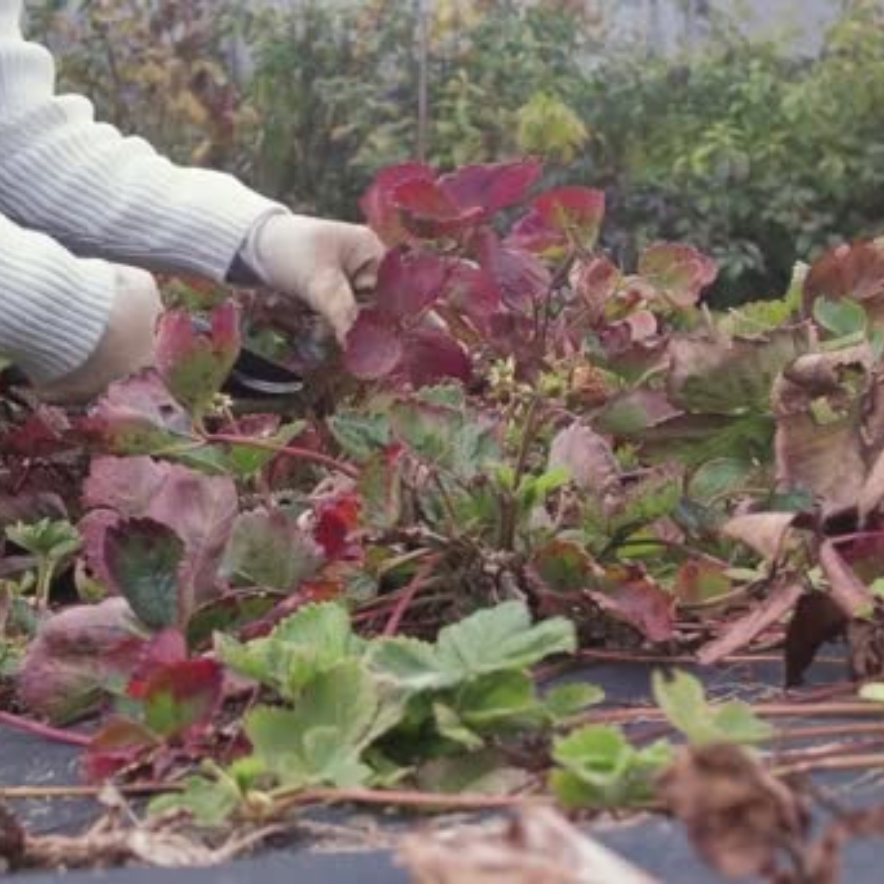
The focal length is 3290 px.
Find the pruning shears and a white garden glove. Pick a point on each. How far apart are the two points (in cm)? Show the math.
Pruning shears: pixel (236, 383), depth ≈ 232.3 cm
White garden glove: pixel (316, 264), depth ≈ 233.8 cm
Difference in the image plane ≈ 10.2 cm
Depth difference = 233.8 - 232.3 = 1.5 cm
Total distance = √(difference in the image plane² + depth difference²) = √(10.2² + 1.5²) = 10.3 cm
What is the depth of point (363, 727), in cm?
153.9
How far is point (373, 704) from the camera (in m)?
1.54
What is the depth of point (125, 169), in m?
2.61
